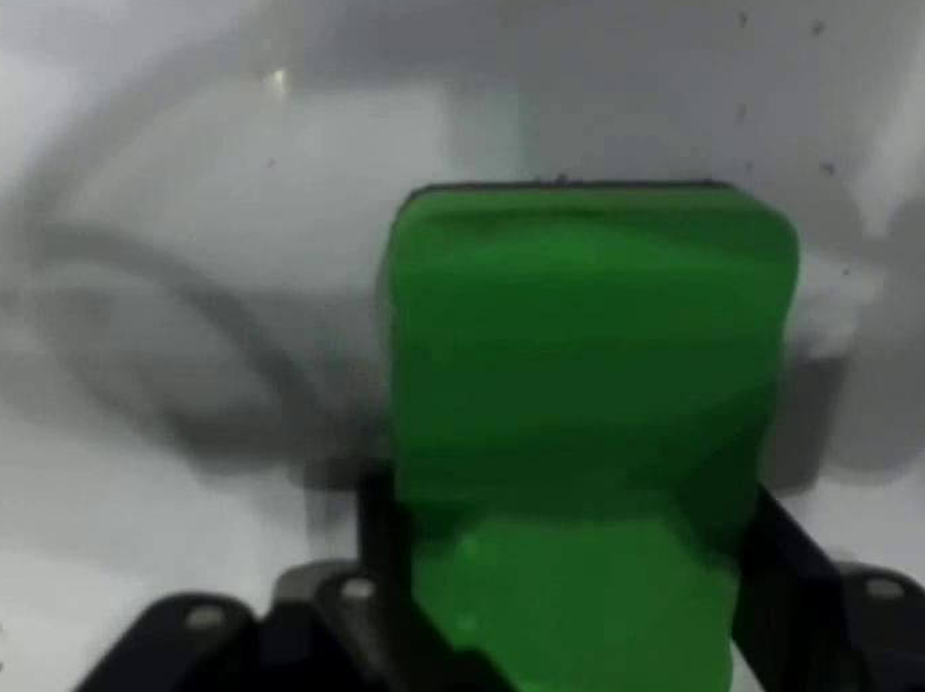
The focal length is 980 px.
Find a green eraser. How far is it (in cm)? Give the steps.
Pixel: (586, 299)
Endpoints: (395, 470), (756, 470)
Apparent size = 756 - 395 = 361 px
Actual size ≈ 5.2 cm
Distance = focal length × actual size / apparent size = 980 × 5.2 / 361 = 14.1 cm
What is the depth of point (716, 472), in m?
0.143
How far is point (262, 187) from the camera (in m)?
0.157
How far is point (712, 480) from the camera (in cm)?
14.3
